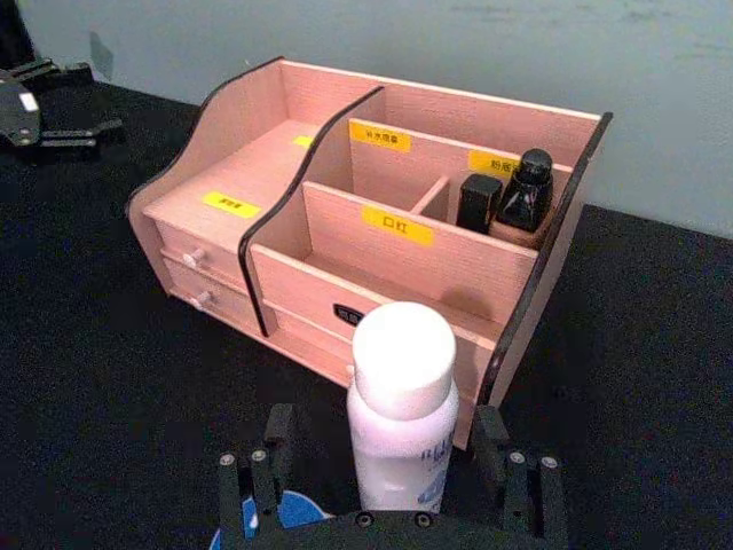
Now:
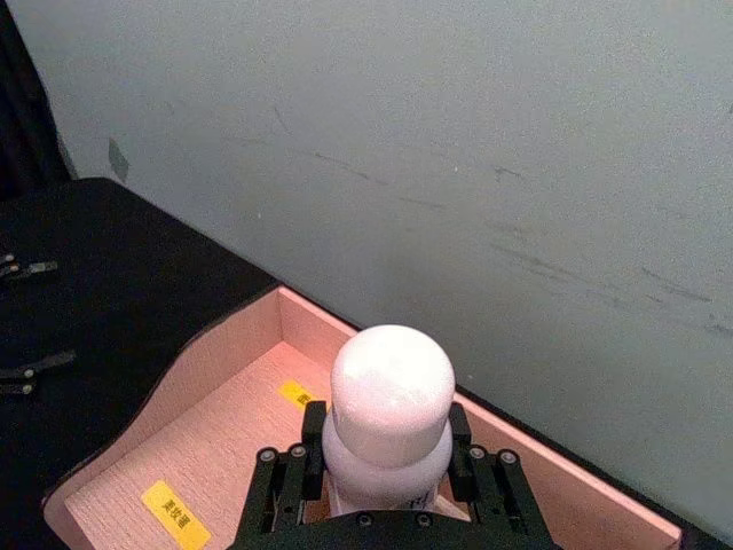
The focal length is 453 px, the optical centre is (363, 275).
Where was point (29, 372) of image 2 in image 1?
[89, 133]
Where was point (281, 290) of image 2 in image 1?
[282, 62]
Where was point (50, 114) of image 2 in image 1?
[23, 24]
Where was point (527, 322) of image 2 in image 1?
[487, 76]
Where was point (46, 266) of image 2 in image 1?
[82, 66]
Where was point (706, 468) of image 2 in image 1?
[636, 159]
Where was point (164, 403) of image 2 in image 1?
[204, 144]
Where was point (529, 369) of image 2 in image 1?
hidden
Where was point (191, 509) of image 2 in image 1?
[241, 200]
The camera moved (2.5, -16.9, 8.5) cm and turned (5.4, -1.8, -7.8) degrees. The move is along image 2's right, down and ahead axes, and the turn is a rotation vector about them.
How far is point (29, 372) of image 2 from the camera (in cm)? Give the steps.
Same point in image 1: (89, 133)
Lens distortion: small
Without the rotation = (89, 133) rotated by (-5.4, 1.8, 7.8) degrees = (133, 148)
Shift in y = 148 - 372 = -224 px
Pixels from centre = 148 - 275 = -127 px
Depth = (focal length * move down - pixels from centre * move ahead) / shift = (453 * (-16.9) - (-127) * 8.5) / (-224) = (-7655.7 - (-1079.5)) / (-224) = -6576.2 / (-224) = 29.4 cm
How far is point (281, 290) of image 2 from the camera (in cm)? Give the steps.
Same point in image 1: (282, 62)
Lens distortion: small
Without the rotation = (282, 62) rotated by (-5.4, 1.8, 7.8) degrees = (325, 105)
Shift in y = 105 - 290 = -185 px
Pixels from centre = 105 - 275 = -170 px
Depth = (focal length * move down - pixels from centre * move ahead) / shift = (453 * (-16.9) - (-170) * 8.5) / (-185) = (-7655.7 - (-1445)) / (-185) = -6210.7 / (-185) = 33.6 cm
